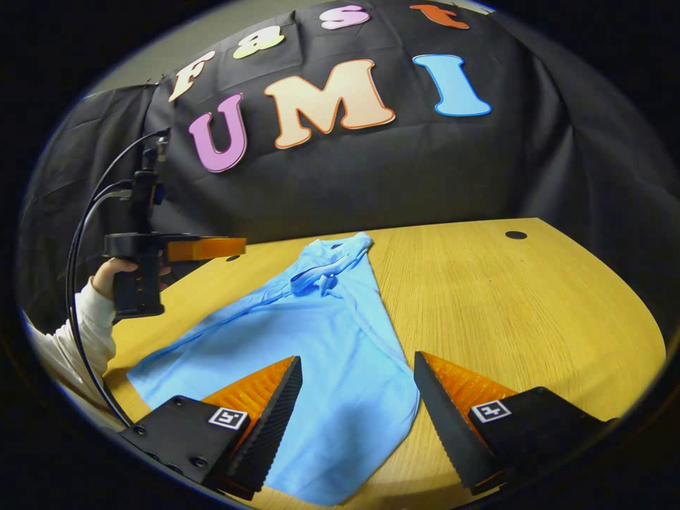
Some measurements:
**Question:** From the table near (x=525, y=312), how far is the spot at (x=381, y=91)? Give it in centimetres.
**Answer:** 67.5 cm

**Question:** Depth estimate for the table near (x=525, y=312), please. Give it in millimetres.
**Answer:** 198 mm

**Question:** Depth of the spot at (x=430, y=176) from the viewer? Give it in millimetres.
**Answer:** 553 mm

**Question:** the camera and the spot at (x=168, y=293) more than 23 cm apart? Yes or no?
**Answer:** Yes

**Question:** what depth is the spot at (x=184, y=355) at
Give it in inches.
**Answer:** 10.7 in

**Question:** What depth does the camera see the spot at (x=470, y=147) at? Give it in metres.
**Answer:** 0.476 m

